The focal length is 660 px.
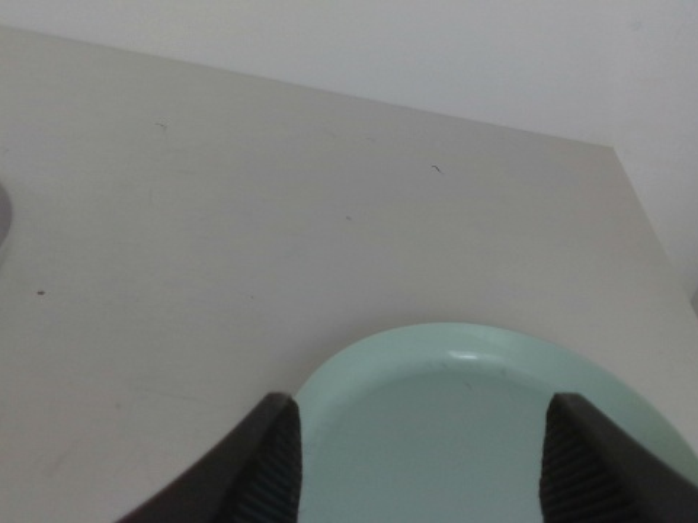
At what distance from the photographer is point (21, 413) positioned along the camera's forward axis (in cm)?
28.4

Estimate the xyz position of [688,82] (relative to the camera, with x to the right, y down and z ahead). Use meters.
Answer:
(0.305, -0.162, 0.575)

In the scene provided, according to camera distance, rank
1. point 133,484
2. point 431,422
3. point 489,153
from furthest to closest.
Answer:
1. point 489,153
2. point 431,422
3. point 133,484

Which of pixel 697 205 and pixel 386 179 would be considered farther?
pixel 697 205

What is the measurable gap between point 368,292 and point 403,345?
6.2 centimetres

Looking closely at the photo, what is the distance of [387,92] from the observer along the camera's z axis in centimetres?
61.3

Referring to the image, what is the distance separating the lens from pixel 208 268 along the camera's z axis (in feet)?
1.25

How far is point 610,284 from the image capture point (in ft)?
1.40

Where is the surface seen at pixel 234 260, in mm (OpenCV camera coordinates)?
(-66, 0, 388)

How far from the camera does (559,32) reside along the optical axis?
564mm

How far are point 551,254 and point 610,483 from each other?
1.234 feet

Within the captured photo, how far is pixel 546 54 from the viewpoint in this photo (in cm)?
57.6

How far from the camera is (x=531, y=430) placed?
1.006 feet

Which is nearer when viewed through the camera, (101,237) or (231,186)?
(101,237)

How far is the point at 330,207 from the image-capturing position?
1.486ft

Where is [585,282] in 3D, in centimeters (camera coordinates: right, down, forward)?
(15.5, 1.4, 42.3)

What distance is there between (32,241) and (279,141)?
204 mm

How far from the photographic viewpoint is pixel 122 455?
0.27 m

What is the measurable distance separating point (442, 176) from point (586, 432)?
0.43 m

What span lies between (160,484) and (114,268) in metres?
0.14

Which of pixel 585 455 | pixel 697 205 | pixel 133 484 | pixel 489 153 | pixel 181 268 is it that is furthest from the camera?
pixel 697 205

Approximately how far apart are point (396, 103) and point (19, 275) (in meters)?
0.38

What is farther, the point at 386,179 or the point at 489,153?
the point at 489,153
